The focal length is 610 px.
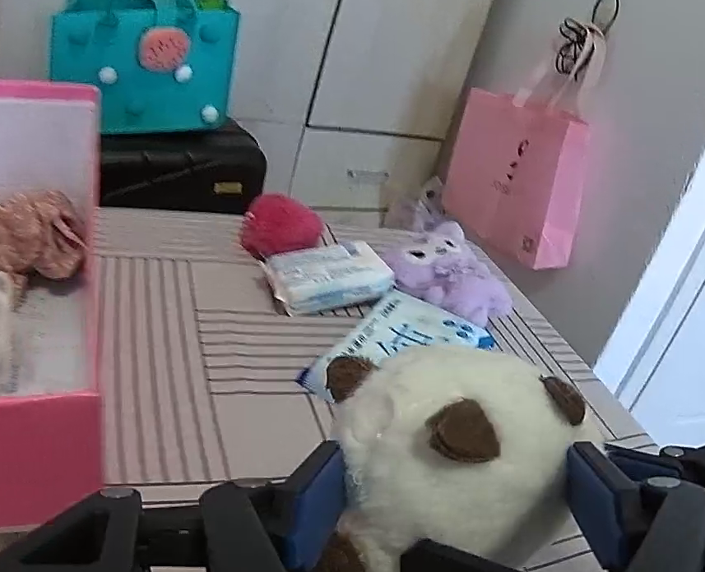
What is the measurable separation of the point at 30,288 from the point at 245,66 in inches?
33.92

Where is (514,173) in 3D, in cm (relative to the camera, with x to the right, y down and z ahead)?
(28.2, -20.1, 104.7)

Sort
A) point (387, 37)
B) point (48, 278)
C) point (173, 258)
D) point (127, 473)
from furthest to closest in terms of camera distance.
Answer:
point (387, 37) → point (173, 258) → point (48, 278) → point (127, 473)

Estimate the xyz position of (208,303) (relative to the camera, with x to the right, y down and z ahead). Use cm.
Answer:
(-9.4, 1.1, 39.1)

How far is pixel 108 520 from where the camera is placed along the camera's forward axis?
92 mm

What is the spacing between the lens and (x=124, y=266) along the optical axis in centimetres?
40.1

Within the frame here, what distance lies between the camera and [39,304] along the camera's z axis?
337 mm

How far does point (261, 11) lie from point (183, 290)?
82.9 cm

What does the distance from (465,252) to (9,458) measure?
1.220 feet

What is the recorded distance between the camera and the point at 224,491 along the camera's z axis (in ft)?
0.359

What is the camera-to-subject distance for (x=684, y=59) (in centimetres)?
78.8

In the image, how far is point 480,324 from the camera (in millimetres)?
421

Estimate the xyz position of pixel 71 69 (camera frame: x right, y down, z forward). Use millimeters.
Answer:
(-424, -317, 803)

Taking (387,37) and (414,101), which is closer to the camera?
(387,37)

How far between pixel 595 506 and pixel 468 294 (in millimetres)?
310

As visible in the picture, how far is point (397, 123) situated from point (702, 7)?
2.310ft

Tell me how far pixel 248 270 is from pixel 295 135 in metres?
0.849

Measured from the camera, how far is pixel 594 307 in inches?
37.79

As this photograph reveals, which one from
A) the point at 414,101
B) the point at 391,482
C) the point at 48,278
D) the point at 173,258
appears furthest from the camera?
the point at 414,101

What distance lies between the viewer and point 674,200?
0.810 meters

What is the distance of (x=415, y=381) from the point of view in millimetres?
159

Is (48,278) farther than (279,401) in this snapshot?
Yes
